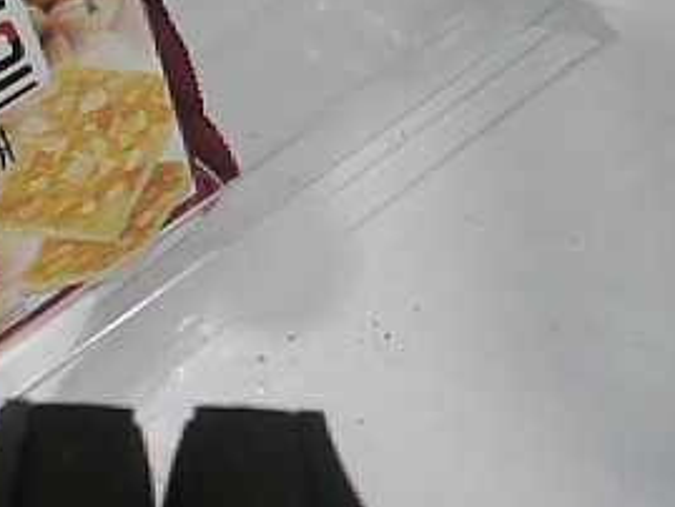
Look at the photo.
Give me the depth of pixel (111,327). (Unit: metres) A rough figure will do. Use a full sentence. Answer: The distance between the lens and pixel (111,327) is 0.39 m.
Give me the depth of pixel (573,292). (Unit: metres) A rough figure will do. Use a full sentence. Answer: The distance between the lens and pixel (573,292) is 0.41 m.
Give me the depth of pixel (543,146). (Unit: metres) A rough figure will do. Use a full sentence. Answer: The distance between the lens and pixel (543,146) is 0.45 m.
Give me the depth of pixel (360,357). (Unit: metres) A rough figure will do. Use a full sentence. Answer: The distance between the lens and pixel (360,357) is 0.39 m.
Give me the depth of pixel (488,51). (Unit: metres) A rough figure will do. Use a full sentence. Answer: The distance between the lens and pixel (488,51) is 0.47 m.
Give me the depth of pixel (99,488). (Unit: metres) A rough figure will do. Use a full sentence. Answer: The distance between the lens and pixel (99,488) is 0.10 m.
